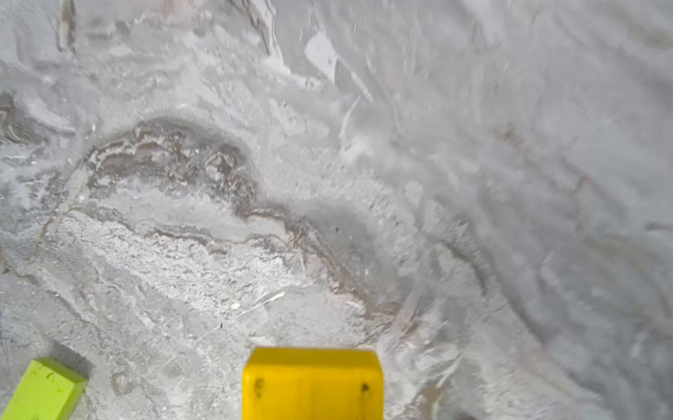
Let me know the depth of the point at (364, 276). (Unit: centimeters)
Around 25.5 cm.
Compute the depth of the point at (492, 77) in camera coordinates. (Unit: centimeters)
Around 29.4 cm.
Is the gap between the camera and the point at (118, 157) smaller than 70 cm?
Yes.
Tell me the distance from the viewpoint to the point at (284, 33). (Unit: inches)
Around 11.8 in.
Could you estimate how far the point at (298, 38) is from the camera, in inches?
Around 11.7 in.
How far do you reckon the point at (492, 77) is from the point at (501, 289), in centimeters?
Around 13.4 cm.
